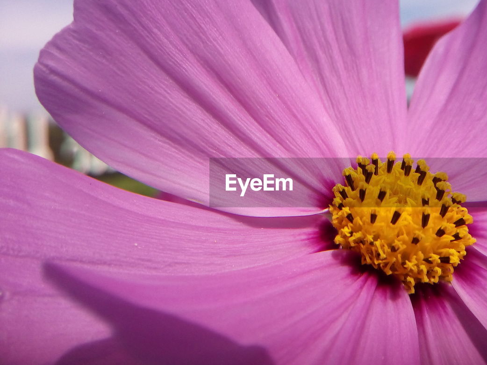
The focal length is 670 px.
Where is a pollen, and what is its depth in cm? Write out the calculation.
Position in the image: (401, 218)
Endpoints: (343, 175), (461, 259)
Size in pixels = √((461 − 343)² + (259 − 175)²) = 145 px
Physical size ≈ 1.4 cm
Depth = focal length × physical size / size in pixels = 670 × 1.4 / 145 = 6.5 cm
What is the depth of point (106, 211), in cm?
5.5
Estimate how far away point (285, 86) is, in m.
0.07
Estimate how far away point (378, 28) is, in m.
0.07
